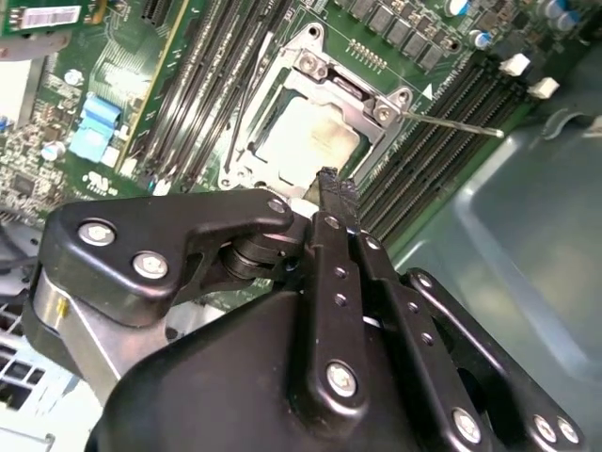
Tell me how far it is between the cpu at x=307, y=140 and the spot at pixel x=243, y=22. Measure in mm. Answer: approx 64 mm
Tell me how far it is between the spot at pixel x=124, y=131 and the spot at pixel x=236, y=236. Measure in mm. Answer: approx 136 mm
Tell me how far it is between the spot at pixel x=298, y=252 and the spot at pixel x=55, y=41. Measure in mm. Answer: approx 136 mm
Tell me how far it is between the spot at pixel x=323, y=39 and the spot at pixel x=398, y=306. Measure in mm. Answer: approx 140 mm
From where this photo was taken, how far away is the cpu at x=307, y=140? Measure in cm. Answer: The depth is 19.8 cm.
